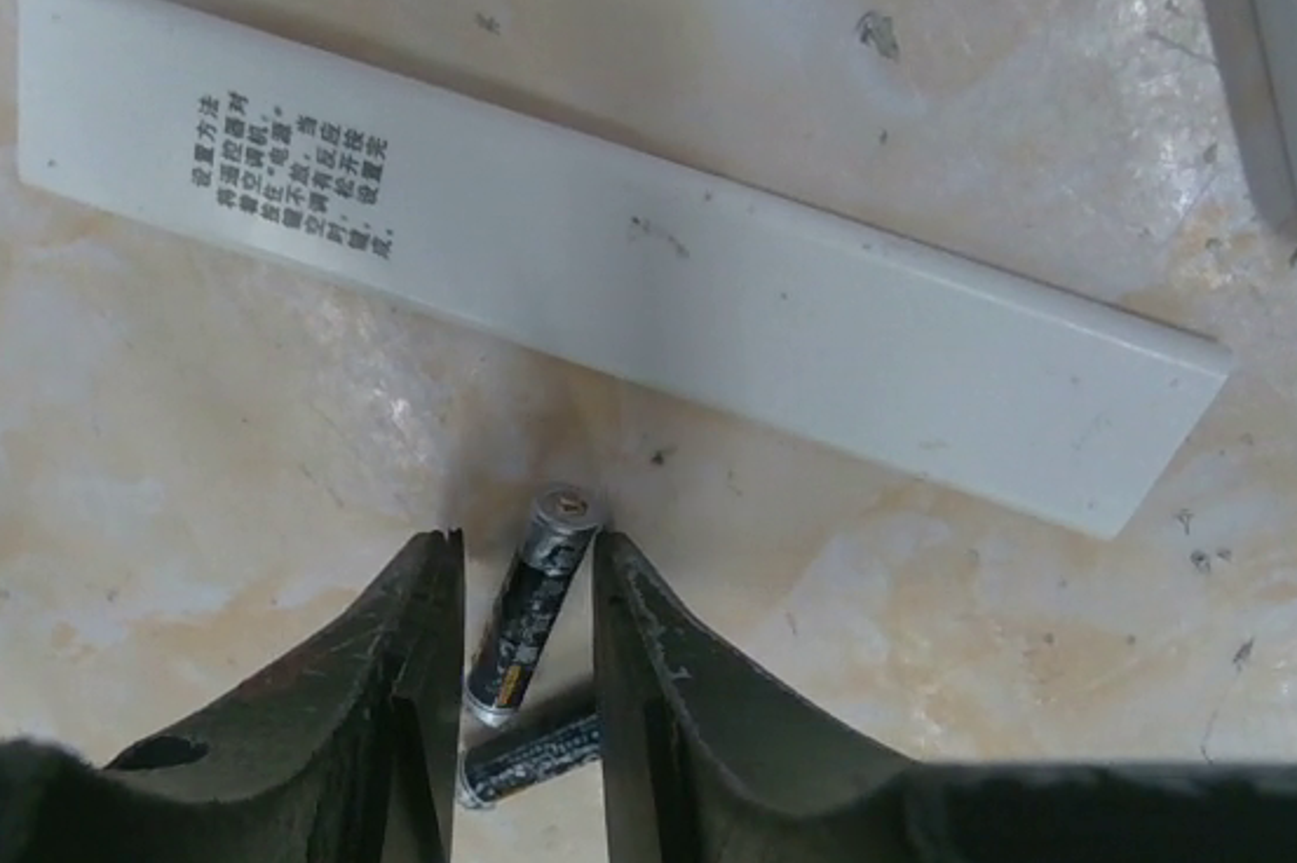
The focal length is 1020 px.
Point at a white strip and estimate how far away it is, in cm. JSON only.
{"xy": [641, 268], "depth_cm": 12.6}
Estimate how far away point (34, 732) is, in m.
0.19
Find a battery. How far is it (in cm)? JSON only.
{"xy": [566, 514], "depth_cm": 14.6}
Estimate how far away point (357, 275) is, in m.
0.13
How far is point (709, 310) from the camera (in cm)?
12.7
